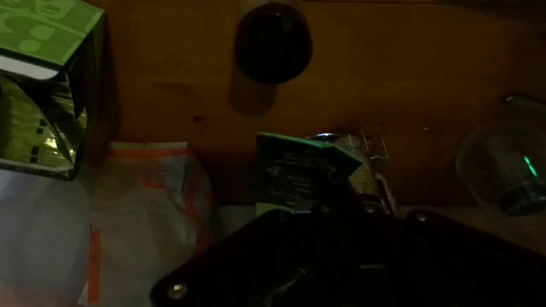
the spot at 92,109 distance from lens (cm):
28.3
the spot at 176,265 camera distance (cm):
29.8
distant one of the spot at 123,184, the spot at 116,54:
spot at 123,184
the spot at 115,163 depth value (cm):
34.3
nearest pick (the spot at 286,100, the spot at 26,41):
spot at 26,41
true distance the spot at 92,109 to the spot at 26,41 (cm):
9.1
